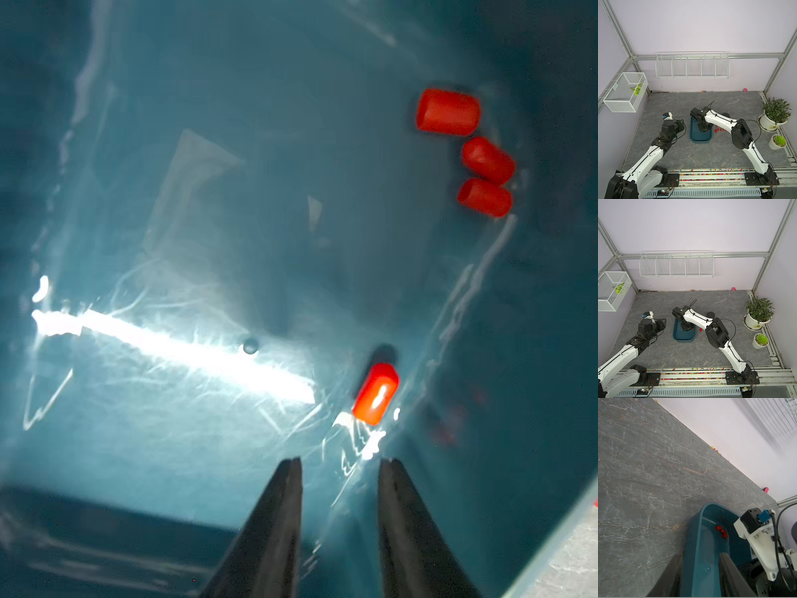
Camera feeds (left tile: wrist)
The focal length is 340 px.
<question>So is the lone sleeve at (376, 393) left of the fingers, or right of them?</question>
<answer>right</answer>
<question>Along the approach axis, how far is the lone sleeve at (376, 393) ahead of the jaws, in metres?</question>
<answer>about 0.038 metres</answer>
